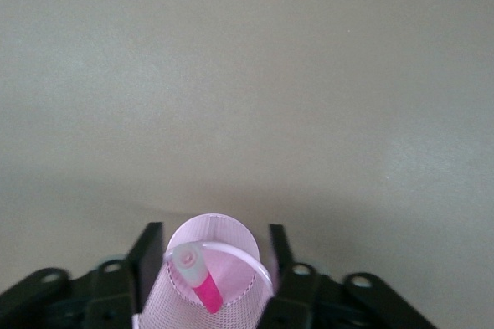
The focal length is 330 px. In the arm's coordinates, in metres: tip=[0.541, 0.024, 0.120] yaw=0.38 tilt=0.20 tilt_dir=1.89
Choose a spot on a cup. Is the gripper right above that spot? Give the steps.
Cup: pixel (237, 249)
Going straight down, the gripper lands at: (217, 242)
Offset right in the image: about 0.011 m
Offset up in the image: about -0.004 m
Image right, in the arm's axes = (cos(yaw), sin(yaw)) = (cos(0.38), sin(0.38)) = (0.929, 0.371)
Image up, in the arm's axes = (-sin(yaw), cos(yaw)) = (-0.371, 0.929)
Move = offset right * image right + offset up * image up = 0.011 * (0.929, 0.371) + (-0.004) * (-0.371, 0.929) = (0.012, 0.000) m
Target = tip + move = (0.541, 0.024) + (0.012, 0.000) = (0.553, 0.024) m
Distance to move = sqrt(0.012^2 + 0.000^2) = 0.012 m
Lined up (within 0.02 m)? 0.012 < 0.02, so yes
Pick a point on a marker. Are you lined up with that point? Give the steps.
Marker: pixel (203, 287)
Going straight down, the gripper lands at: (217, 242)
Offset right in the image: about -0.011 m
Offset up in the image: about -0.032 m
Image right, in the arm's axes = (cos(yaw), sin(yaw)) = (cos(0.38), sin(0.38)) = (0.929, 0.371)
Image up, in the arm's axes = (-sin(yaw), cos(yaw)) = (-0.371, 0.929)
Move = offset right * image right + offset up * image up = -0.011 * (0.929, 0.371) + (-0.032) * (-0.371, 0.929) = (0.002, -0.034) m
Target = tip + move = (0.541, 0.024) + (0.002, -0.034) = (0.543, -0.010) m
Distance to move = sqrt(0.002^2 + (-0.034)^2) = 0.034 m
Lined up (within 0.02 m)? 0.034 >= 0.02, so no
